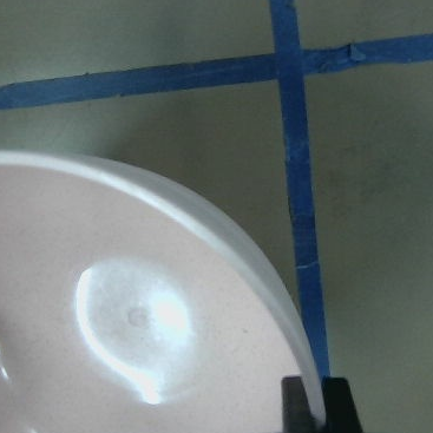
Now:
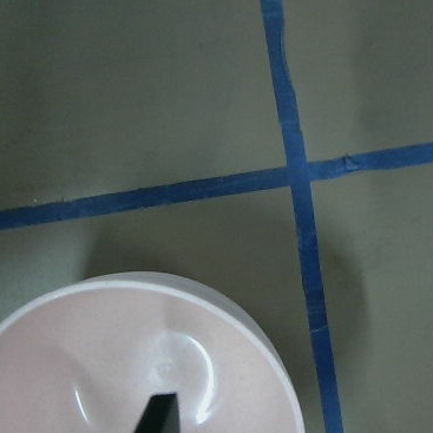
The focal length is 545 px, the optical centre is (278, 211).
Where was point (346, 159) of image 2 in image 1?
[351, 48]
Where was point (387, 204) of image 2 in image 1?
[401, 109]
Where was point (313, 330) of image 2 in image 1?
[298, 268]
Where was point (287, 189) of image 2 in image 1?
[274, 83]
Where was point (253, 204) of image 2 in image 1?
[230, 101]
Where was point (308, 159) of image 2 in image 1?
[302, 46]
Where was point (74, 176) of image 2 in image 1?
[7, 54]
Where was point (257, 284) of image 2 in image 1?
[232, 206]
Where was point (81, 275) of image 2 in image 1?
hidden
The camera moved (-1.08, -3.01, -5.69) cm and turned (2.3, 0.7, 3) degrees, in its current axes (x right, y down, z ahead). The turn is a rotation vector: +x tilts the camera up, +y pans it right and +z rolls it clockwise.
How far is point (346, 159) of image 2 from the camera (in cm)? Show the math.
In image 1: (351, 48)
Lens distortion: small
With the camera's turn undone = (351, 48) rotated by (-2.3, -0.7, -3) degrees = (336, 68)
Disparity in y = 68 − 159 = -91 px
Pixels from centre = 68 − 211 = -143 px
Depth = (focal length × move down − pixels from centre × move ahead) / disparity = (545 × (-3.01) − (-143) × (-5.69)) / (-91) = (-1640.45 − 813.67) / (-91) = -2454.12 / (-91) = 27.0 cm
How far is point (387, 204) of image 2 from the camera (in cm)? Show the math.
In image 1: (401, 109)
Lens distortion: small
With the camera's turn undone = (401, 109) rotated by (-2.3, -0.7, -3) degrees = (388, 126)
Disparity in y = 126 − 204 = -78 px
Pixels from centre = 126 − 211 = -85 px
Depth = (focal length × move down − pixels from centre × move ahead) / disparity = (545 × (-3.01) − (-85) × (-5.69)) / (-78) = (-1640.45 − 483.65) / (-78) = -2124.1 / (-78) = 27.2 cm
